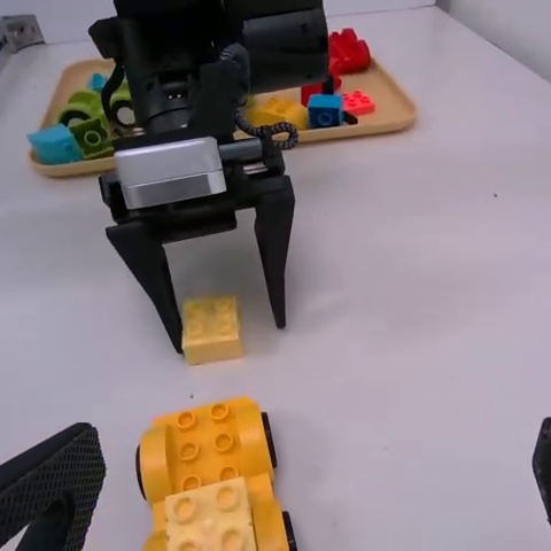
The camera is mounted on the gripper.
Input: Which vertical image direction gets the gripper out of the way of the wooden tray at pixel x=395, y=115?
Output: down
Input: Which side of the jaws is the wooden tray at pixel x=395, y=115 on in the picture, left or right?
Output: right
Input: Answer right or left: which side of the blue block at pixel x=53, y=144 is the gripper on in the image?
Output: right
